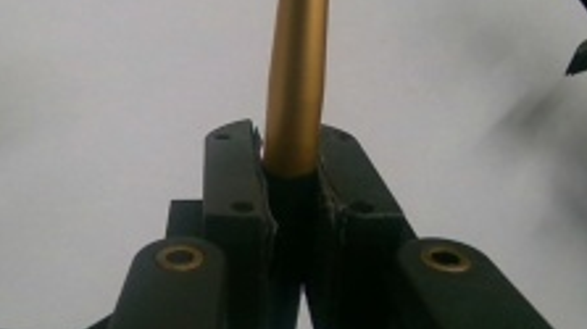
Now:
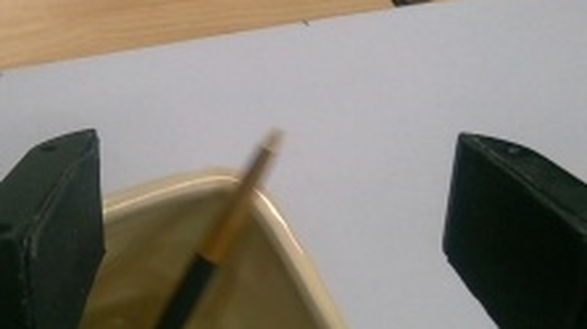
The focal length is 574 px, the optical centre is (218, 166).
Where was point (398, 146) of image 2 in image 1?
out of view
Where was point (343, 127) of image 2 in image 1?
out of view
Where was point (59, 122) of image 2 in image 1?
out of view
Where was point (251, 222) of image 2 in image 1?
out of view
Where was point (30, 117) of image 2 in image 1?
out of view
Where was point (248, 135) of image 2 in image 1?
out of view
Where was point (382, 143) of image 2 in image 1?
out of view
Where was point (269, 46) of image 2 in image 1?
out of view
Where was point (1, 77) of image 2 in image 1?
out of view
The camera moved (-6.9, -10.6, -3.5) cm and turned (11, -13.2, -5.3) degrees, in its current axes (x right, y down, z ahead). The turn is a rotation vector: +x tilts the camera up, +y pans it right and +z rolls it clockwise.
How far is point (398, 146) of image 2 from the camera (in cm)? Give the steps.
Match in image 1: out of view, so can't triangulate
Depth by eye ≈ 36.2 cm
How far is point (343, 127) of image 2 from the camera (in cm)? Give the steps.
Match in image 1: out of view, so can't triangulate
Depth by eye ≈ 35.1 cm
